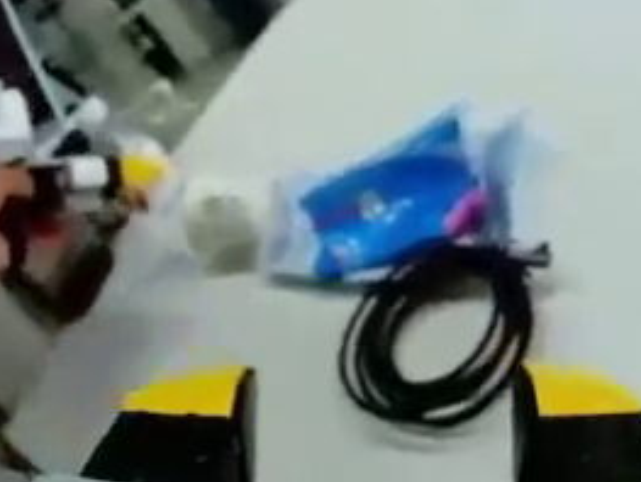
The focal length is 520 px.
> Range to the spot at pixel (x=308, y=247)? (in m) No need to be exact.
Somewhere near 0.39 metres.
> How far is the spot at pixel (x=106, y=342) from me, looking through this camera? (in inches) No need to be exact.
Estimated at 20 inches.
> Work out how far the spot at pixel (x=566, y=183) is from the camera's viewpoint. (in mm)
Around 299 millimetres.
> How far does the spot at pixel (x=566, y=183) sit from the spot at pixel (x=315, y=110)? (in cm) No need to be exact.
approx 33 centimetres
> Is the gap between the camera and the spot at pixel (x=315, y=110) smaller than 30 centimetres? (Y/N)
N
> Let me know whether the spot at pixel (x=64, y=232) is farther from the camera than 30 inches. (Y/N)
N
